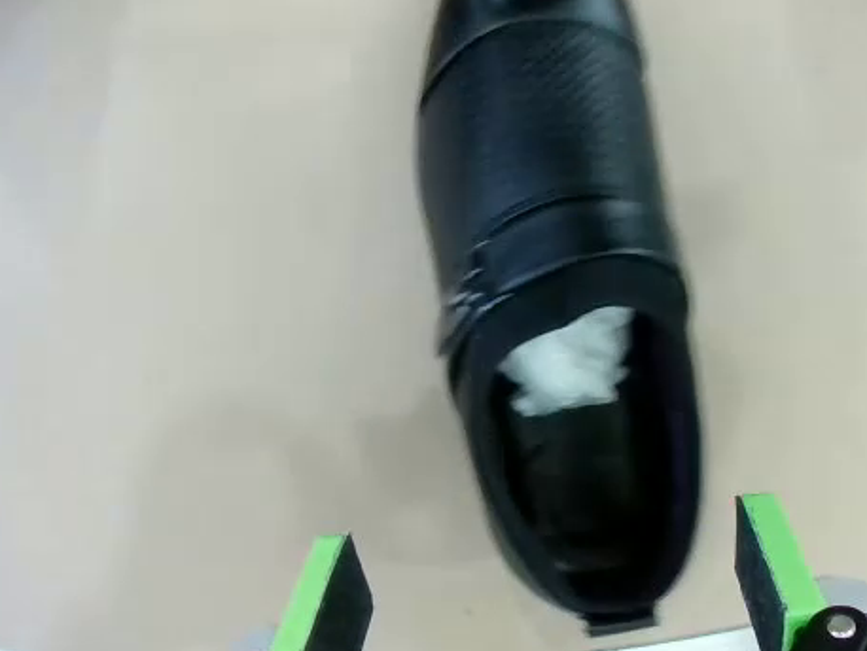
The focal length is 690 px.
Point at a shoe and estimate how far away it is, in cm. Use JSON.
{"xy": [563, 328], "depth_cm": 21.3}
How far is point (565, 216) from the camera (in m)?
0.201
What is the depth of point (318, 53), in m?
0.258
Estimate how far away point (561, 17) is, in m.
0.224
